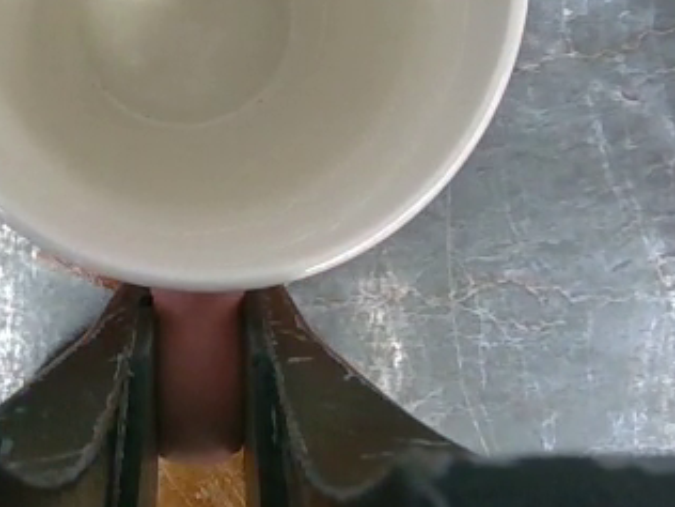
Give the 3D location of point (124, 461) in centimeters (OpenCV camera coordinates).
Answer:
(-2.0, 1.9, 7.9)

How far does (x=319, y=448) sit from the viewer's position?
0.244 ft

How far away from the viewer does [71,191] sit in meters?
0.117

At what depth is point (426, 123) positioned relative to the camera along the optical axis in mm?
124

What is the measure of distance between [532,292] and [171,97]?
120 mm

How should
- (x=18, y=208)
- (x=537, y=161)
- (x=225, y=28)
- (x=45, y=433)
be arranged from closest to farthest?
(x=45, y=433) → (x=18, y=208) → (x=225, y=28) → (x=537, y=161)

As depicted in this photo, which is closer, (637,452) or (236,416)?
(637,452)

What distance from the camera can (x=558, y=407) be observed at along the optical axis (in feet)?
0.845

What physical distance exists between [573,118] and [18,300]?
0.161m

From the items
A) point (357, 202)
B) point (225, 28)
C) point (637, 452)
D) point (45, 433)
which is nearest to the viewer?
point (637, 452)

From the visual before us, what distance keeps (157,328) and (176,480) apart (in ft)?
0.403

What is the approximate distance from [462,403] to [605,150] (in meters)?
0.082

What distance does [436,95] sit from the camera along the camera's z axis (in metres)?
0.124

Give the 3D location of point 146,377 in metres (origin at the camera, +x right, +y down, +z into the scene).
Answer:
(-0.023, 0.015, 0.101)

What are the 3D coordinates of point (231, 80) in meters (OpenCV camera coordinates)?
(-0.025, -0.040, 0.190)

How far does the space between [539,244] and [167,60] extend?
0.120 meters

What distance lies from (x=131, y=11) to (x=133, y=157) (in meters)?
0.049

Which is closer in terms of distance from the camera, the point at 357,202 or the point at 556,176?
the point at 357,202

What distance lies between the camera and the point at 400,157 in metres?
0.126

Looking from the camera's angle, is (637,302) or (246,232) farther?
(637,302)

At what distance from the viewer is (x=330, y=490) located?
4.4 centimetres

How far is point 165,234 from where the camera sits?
0.119m

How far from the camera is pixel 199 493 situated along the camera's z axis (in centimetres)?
22.9
